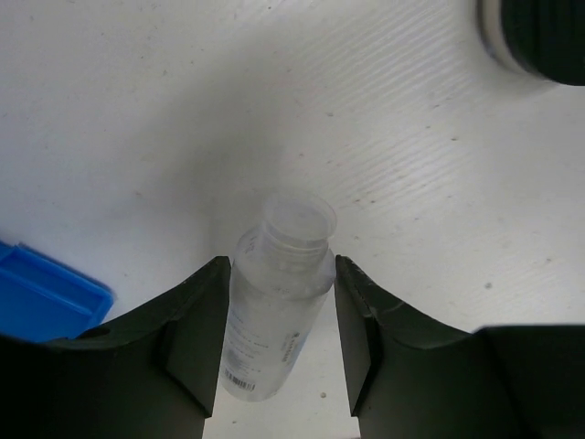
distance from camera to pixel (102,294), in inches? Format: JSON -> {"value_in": 7.4}
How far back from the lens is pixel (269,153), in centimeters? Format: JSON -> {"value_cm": 15.7}
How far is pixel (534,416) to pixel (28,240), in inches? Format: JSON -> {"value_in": 8.4}
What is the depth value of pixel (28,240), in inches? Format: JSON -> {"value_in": 7.0}
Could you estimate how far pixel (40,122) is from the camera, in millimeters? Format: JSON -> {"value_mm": 150}
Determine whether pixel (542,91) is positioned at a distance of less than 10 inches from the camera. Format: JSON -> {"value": true}
